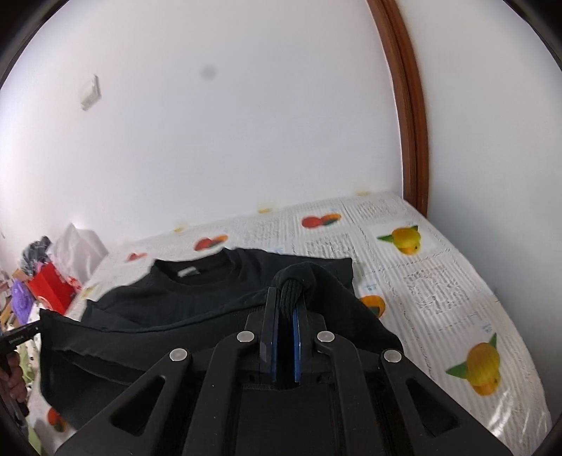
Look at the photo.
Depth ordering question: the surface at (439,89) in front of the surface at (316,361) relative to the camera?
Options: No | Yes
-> No
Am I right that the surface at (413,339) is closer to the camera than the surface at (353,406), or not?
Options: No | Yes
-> No
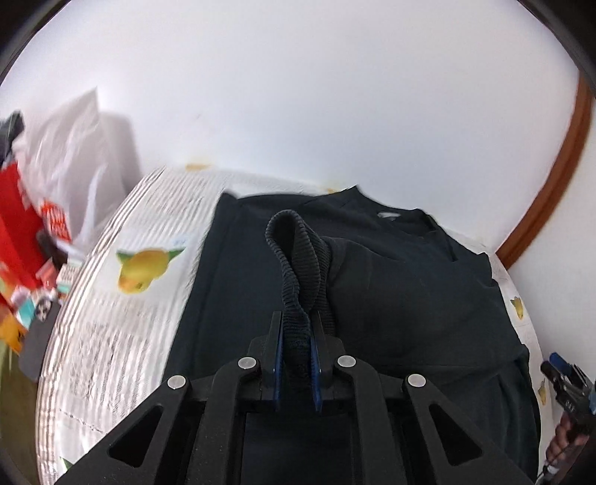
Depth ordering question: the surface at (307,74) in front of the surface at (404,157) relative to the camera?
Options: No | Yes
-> Yes
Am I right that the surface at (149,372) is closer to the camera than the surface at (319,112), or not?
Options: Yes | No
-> Yes
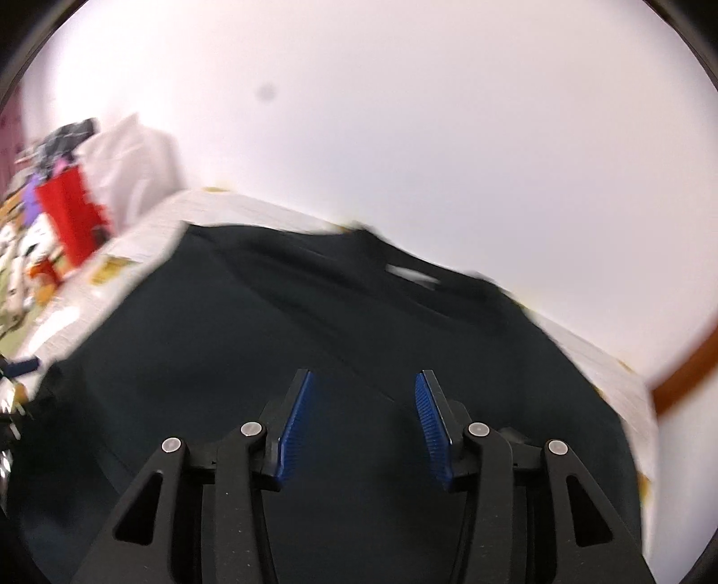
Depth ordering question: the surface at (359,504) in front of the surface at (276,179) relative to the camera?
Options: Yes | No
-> Yes
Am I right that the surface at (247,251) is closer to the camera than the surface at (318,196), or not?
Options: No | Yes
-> Yes
